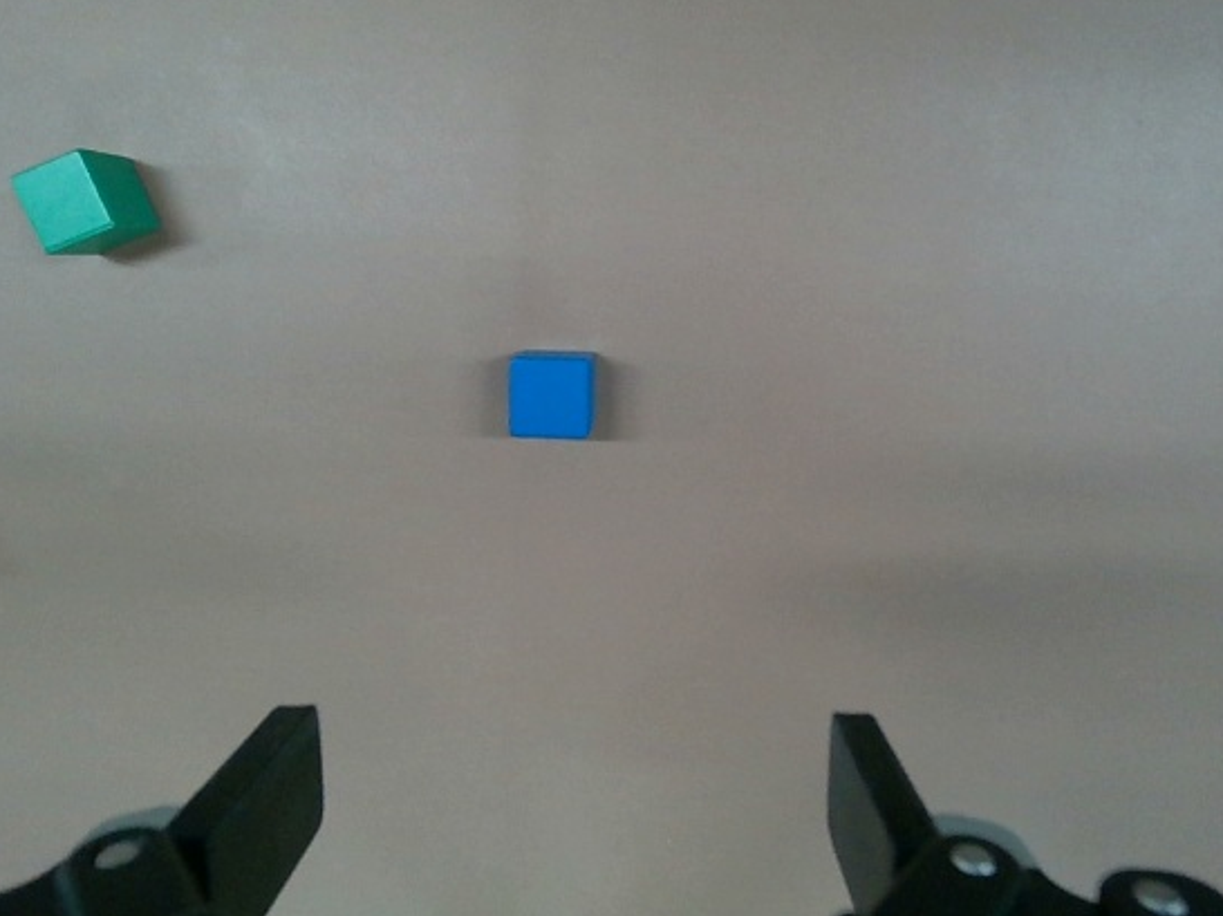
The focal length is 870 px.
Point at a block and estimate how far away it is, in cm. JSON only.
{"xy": [86, 202], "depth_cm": 50.9}
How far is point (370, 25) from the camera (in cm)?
53.8
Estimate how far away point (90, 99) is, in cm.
55.1
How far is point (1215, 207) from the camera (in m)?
0.54
